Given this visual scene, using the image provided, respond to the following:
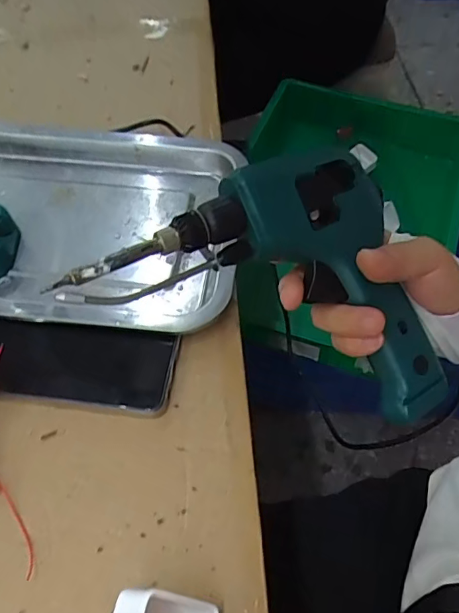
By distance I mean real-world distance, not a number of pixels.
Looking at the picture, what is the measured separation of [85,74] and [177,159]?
18.6 centimetres

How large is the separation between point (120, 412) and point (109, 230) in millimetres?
173

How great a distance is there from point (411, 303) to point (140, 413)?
19.5 centimetres

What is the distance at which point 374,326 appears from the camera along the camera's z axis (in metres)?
0.264

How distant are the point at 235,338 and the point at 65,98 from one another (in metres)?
0.351

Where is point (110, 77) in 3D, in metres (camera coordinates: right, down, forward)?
(-0.133, -0.257, 0.569)

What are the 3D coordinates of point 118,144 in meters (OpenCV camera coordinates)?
(-0.105, -0.153, 0.478)

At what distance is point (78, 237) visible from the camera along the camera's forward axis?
0.433 metres

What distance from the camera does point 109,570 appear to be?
0.285m

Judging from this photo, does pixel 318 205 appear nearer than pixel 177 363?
Yes

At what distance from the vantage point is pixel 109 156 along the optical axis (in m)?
0.477

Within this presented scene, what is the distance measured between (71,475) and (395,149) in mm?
1019

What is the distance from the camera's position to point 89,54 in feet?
1.915

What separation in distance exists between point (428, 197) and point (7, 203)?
103.7 cm

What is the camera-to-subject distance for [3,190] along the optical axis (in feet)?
1.528

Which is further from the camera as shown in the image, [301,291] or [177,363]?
[177,363]

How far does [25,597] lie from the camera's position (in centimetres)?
27.7

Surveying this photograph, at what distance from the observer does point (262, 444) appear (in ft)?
3.673

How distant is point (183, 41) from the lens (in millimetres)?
580

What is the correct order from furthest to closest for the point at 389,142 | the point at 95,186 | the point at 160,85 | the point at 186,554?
the point at 389,142 → the point at 160,85 → the point at 95,186 → the point at 186,554

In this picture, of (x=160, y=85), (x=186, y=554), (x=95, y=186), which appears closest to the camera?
(x=186, y=554)

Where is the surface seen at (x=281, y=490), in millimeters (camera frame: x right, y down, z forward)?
(117, 417, 1075)
